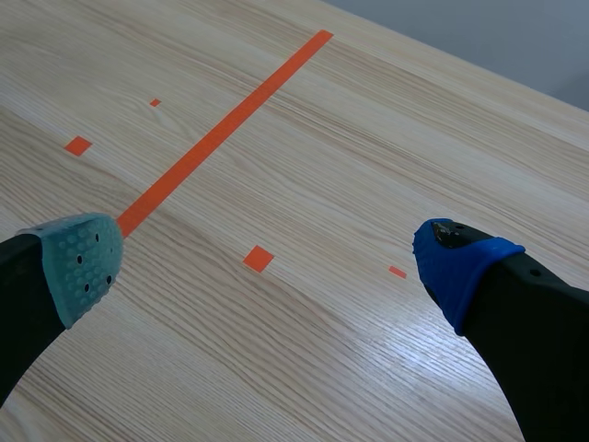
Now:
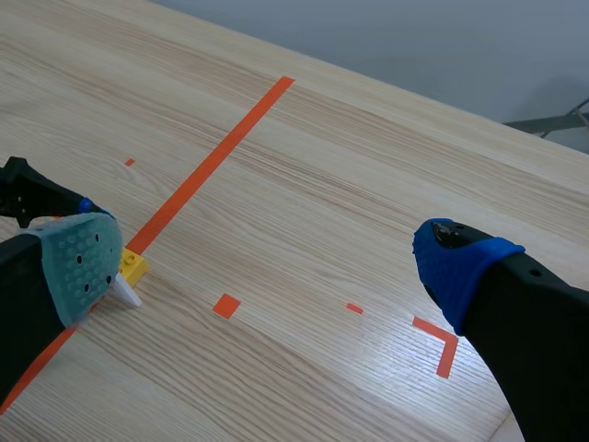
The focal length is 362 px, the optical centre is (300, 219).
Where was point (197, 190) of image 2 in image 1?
[228, 136]
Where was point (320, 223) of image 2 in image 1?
[361, 181]
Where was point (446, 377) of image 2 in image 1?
hidden
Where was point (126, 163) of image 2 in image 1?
[151, 103]
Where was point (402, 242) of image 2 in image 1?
[448, 208]
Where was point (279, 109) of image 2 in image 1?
[317, 62]
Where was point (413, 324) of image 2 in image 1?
hidden
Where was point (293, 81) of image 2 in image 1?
[332, 36]
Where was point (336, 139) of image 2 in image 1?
[378, 98]
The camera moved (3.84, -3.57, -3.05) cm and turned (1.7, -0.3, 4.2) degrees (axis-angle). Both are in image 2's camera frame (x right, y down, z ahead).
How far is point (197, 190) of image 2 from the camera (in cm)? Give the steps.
Match in image 1: (228, 136)
Lens distortion: small
Corrected for the turn = (228, 136) rotated by (-1.7, 0.3, -4.2) degrees = (225, 153)
Disparity in y = 153 - 190 = -37 px
Pixels from centre = 153 - 219 = -66 px
Depth = (focal length * move down - pixels from centre * move ahead) / disparity = (362 * (-3.57) - (-66) * (-3.05)) / (-37) = (-1292.34 - 201.3) / (-37) = -1493.64 / (-37) = 40.4 cm
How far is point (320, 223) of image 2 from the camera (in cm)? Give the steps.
Match in image 1: (361, 181)
Lens distortion: small
Corrected for the turn = (361, 181) rotated by (-1.7, 0.3, -4.2) degrees = (360, 187)
Disparity in x = 360 - 320 = 40 px
Pixels from centre = 360 - 300 = 60 px
Depth = (focal length * move right - pixels from centre * move ahead) / disparity = (362 * 3.84 - 60 * (-3.05)) / 40 = (1390.08 - (-183)) / 40 = 1573.08 / 40 = 39.3 cm
